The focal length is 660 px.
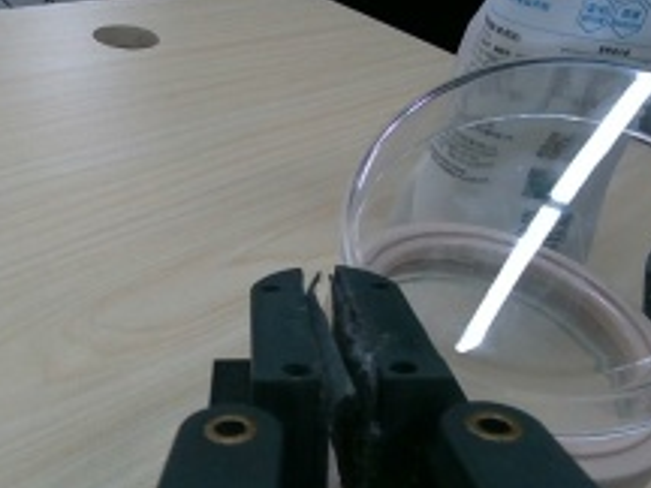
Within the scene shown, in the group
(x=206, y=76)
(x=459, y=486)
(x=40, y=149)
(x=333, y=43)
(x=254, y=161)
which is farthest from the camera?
(x=333, y=43)

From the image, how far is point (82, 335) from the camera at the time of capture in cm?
24.2

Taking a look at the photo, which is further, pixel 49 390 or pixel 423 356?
pixel 49 390

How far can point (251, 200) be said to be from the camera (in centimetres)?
34.4

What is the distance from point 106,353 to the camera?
23.8 centimetres

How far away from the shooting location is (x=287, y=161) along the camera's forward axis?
1.266 ft

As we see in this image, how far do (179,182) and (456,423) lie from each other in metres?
0.291

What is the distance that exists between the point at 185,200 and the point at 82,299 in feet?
0.294

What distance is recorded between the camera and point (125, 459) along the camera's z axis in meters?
0.204

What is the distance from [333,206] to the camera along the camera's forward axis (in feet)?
1.170

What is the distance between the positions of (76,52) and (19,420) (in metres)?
0.321

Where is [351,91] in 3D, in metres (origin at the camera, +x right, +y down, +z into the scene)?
(0.018, -0.112, 0.492)

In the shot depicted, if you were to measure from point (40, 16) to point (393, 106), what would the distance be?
278 mm

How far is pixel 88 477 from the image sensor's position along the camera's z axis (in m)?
0.196

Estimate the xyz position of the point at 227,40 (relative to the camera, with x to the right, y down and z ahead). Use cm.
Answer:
(-7.9, -16.3, 52.8)

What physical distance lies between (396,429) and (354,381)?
0.035ft

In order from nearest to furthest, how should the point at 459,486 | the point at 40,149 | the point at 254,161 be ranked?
the point at 459,486
the point at 40,149
the point at 254,161

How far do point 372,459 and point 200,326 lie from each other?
0.628 feet

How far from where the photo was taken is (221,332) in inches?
10.25

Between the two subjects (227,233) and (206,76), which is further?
(206,76)

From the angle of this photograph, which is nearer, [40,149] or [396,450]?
[396,450]

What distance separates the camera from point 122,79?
0.431m

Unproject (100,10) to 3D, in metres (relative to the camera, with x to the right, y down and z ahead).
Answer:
(-0.185, -0.192, 0.531)
